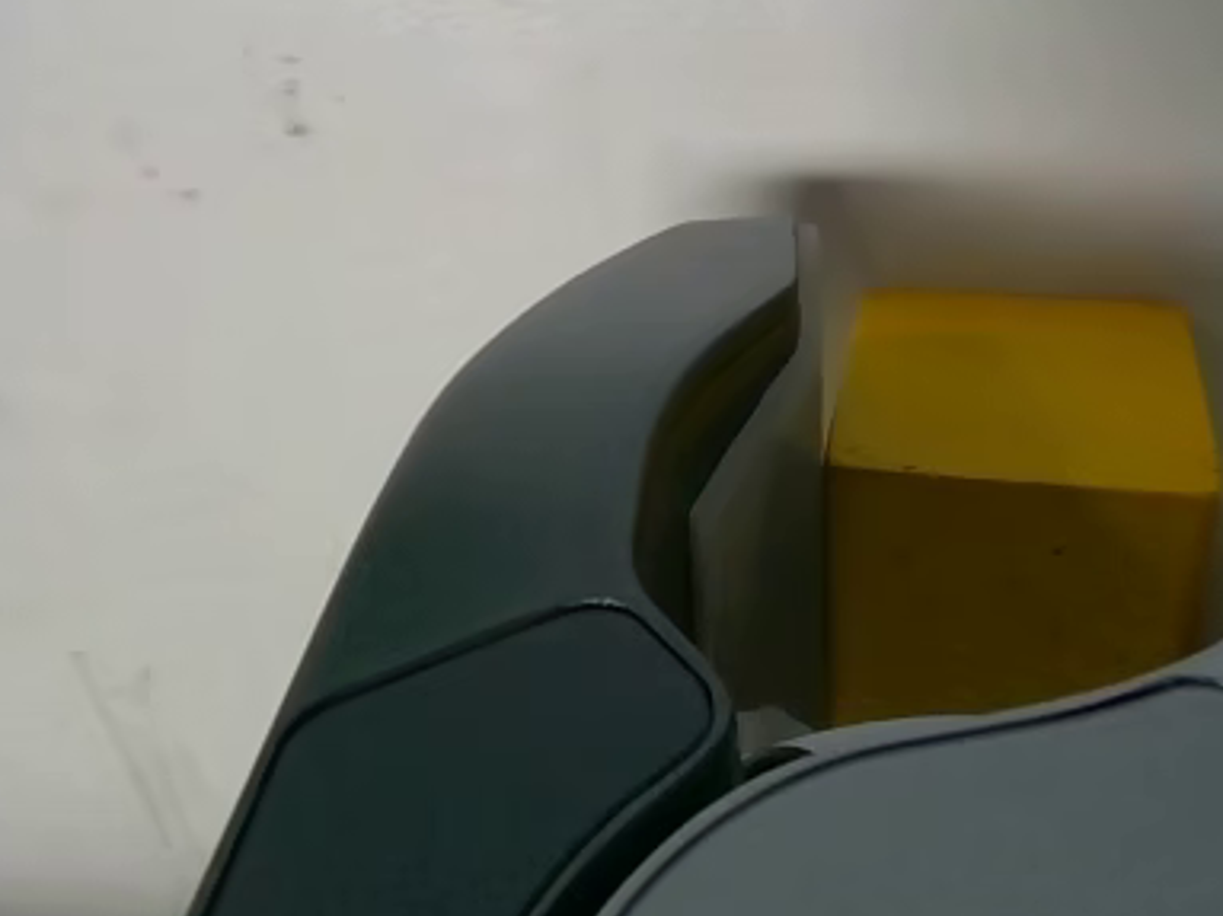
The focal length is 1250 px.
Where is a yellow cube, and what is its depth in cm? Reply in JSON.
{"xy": [1023, 451], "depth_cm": 12.0}
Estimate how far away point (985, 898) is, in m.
0.06
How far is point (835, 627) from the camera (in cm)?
12.6
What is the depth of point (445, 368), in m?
0.17
